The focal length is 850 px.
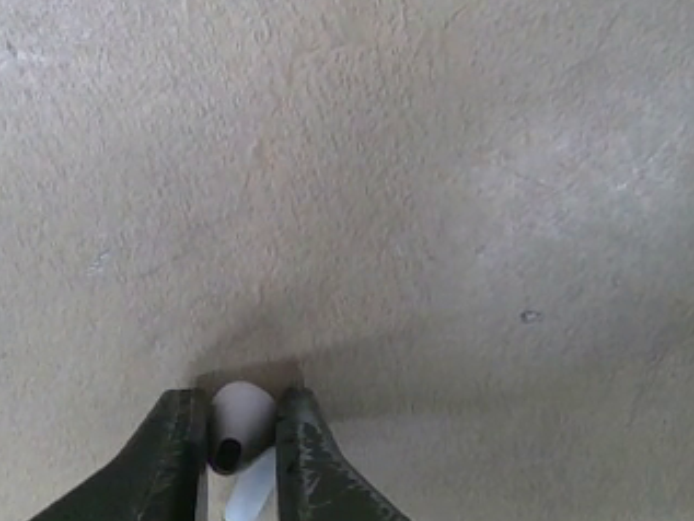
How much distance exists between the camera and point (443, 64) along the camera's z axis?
0.411 feet

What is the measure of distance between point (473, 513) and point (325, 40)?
0.298 ft

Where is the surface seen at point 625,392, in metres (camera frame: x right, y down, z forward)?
(0.047, 0.022, 0.148)

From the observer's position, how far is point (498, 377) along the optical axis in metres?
0.148

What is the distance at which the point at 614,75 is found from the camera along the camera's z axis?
0.125m

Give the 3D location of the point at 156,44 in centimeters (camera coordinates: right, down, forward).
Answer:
(-2.9, -3.2, 12.6)

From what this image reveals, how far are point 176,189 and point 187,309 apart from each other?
22 mm

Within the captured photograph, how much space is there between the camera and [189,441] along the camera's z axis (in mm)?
113

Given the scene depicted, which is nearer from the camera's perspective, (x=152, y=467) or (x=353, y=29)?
(x=152, y=467)

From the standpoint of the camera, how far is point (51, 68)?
12.8 cm

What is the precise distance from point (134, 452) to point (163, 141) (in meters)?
0.050

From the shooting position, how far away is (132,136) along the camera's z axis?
132mm

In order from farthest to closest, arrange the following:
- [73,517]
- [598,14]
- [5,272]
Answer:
[5,272], [598,14], [73,517]

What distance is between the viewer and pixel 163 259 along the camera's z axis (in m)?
0.141

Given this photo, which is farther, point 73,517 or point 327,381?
point 327,381

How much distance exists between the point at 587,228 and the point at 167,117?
0.068m

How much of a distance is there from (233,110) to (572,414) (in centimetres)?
7.8

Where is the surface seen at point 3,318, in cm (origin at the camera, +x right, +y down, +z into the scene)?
(-6.1, 1.0, 14.7)

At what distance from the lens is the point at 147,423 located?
0.119m

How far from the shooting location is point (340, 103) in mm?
128

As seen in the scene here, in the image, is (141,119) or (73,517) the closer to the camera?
(73,517)

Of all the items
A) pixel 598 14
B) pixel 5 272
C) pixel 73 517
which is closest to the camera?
pixel 73 517

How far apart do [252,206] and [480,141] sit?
0.037 m
